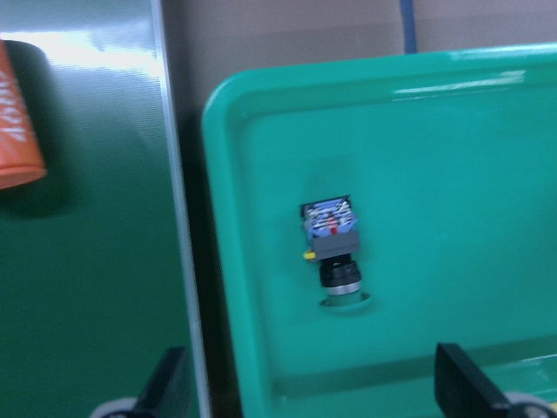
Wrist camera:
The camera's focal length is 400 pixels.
wrist view, how much up or down to line the jaws with the orange cylinder seen at x=22, y=165?
A) up 77 mm
B) down 77 mm
Answer:
A
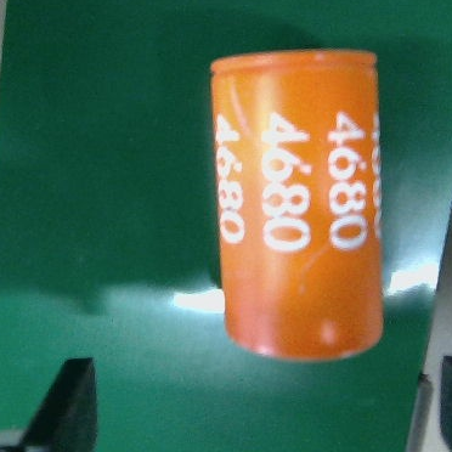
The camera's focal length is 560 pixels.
wrist view, how much up or down to line the jaws with the orange cylinder seen at x=294, y=112?
A) down 72 mm
B) up 72 mm
Answer:
B
